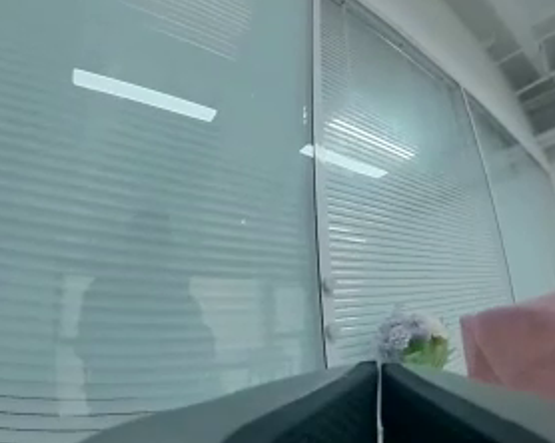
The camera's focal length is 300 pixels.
does point (454, 90) sit closer to the lens than point (330, 76) does
Write 1 for yes and 0 for no. Answer: 0
Any idea how far point (206, 18) is from point (254, 2)? Answer in cm. Answer: 19.8 cm.
Check: point (254, 2) nearer than 50 cm to camera? Write 1 for yes and 0 for no. Answer: 0
